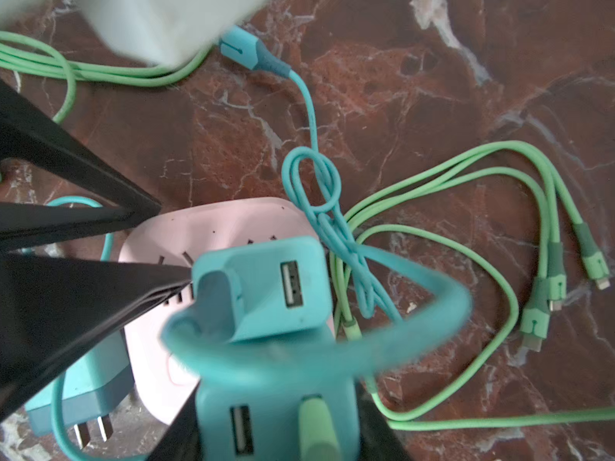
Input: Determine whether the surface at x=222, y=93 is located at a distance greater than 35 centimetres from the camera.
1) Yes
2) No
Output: 2
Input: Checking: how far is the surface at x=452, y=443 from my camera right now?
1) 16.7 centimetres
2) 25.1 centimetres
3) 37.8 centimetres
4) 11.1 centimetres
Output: 1
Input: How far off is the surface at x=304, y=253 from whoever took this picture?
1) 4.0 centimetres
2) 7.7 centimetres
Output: 2
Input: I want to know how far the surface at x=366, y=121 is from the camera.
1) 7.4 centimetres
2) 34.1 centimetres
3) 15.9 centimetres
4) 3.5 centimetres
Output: 3
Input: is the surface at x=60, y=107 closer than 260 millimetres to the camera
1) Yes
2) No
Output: 1
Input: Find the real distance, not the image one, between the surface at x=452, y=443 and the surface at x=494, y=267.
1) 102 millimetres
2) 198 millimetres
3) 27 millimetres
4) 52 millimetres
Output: 1
